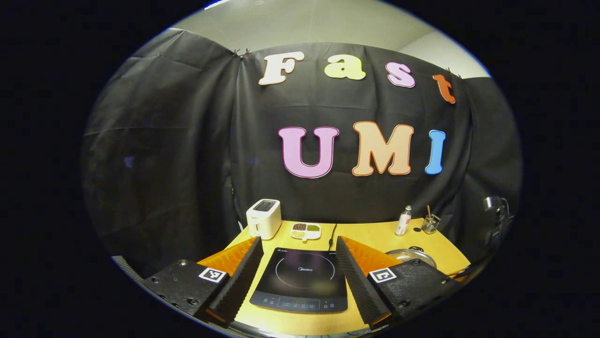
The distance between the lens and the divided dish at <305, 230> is 743 millimetres.
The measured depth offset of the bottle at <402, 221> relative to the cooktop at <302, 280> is 249 millimetres.
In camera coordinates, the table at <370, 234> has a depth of 678 millimetres.
